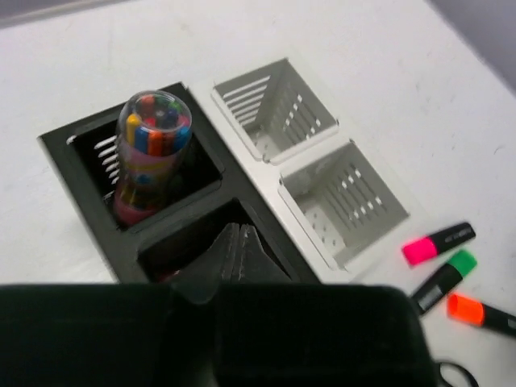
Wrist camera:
> Is the black organiser located at (214, 195) on the gripper's right or left side?
(A) left
(B) right
A
> Is the black-handled scissors on the gripper's right or left side?
(A) left
(B) right
B
> Is the white organiser located at (347, 211) on the gripper's right or left side?
(A) right
(B) left
A
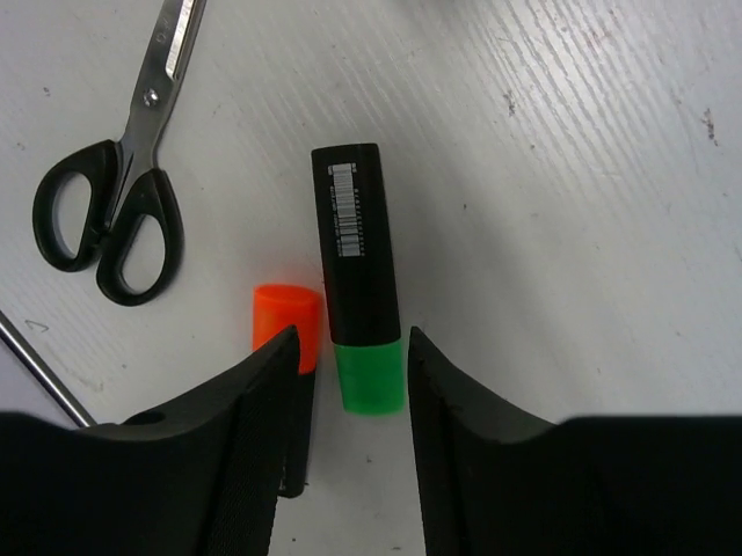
> Is the steel scissors on the gripper's right or left side?
(A) right
(B) left
B
> Is the orange-ended marker located at (282, 306) on the gripper's right or left side?
(A) left
(B) right
A
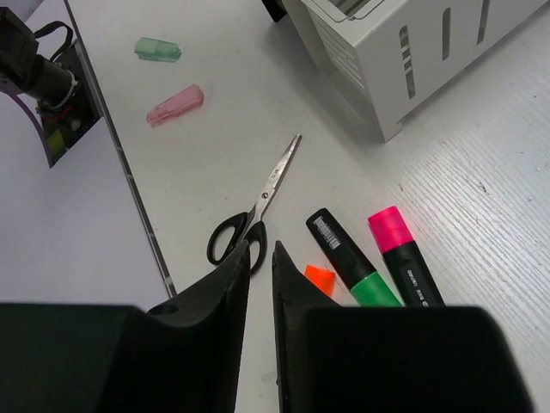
> Is the white organiser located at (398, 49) on the gripper's right or left side?
(A) left
(B) right
B
> Is the scissors on the gripper's right or left side?
(A) right
(B) left
B
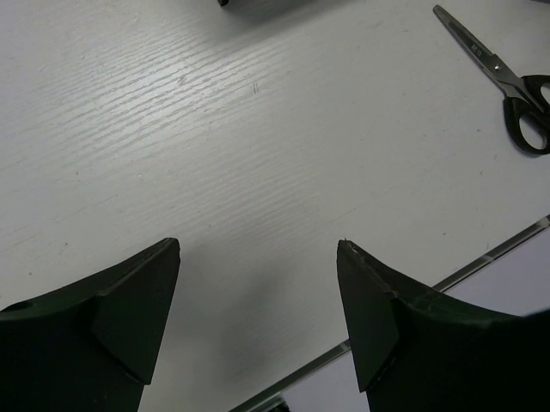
> Is the scissors on the gripper's right or left side?
(A) right
(B) left
A
